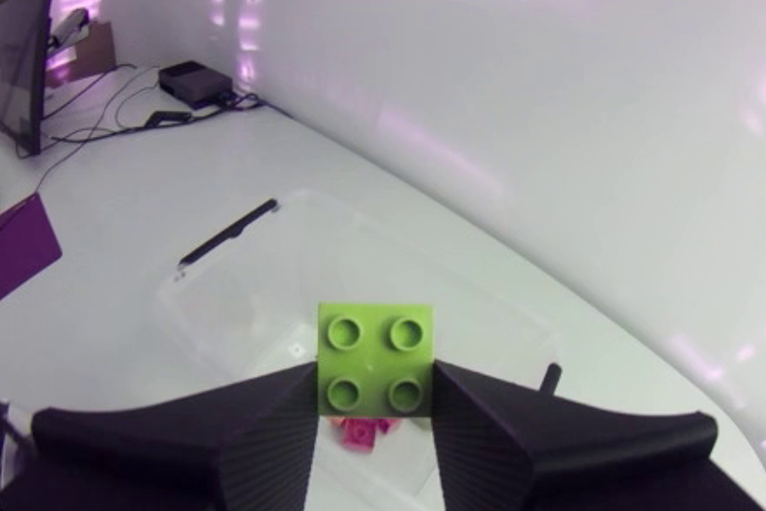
| the lime brick real width | 1.2 inches |
| sensor-to-lime brick distance | 4.0 inches |
